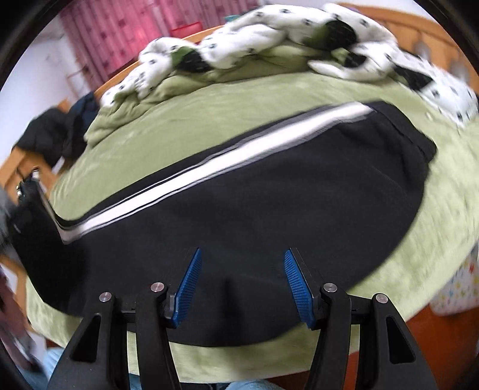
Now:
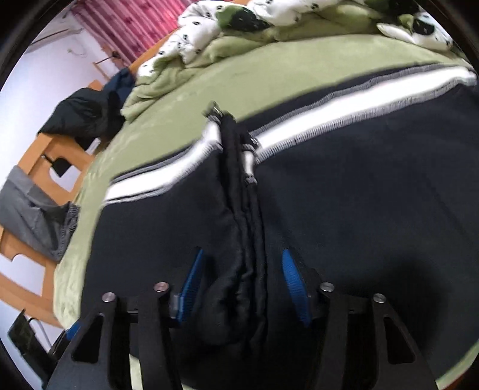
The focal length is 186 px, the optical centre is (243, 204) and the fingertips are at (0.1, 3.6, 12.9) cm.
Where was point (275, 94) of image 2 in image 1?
[189, 147]
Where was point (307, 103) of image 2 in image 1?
[195, 163]
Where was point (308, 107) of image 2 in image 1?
[193, 166]
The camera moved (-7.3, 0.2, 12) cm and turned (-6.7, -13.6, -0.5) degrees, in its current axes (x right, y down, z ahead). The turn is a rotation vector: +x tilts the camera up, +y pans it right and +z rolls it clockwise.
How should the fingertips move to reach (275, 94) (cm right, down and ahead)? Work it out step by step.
Same point in image 1: (189, 147)
Lens distortion: too large to triangulate
Depth by eye: about 23.6 cm
Right of the camera: about 4.8 cm
Down from the camera: about -16.2 cm
Offset = (right, down, depth) - fingertips = (4.8, -16.2, 23.6) - (0.1, 3.6, 12.9) = (4.7, -19.8, 10.7) cm
If I closed now, would that point be between the fingertips? no
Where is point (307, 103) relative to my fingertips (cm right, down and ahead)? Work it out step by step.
Same point in image 1: (195, 163)
Lens distortion: too large to triangulate
Depth by eye: about 16.2 cm
Right of the camera: about 6.6 cm
Down from the camera: about -10.4 cm
Offset = (right, down, depth) - fingertips = (6.6, -10.4, 16.2) - (0.1, 3.6, 12.9) = (6.5, -14.0, 3.3) cm
If I closed now, would that point be between the fingertips? no
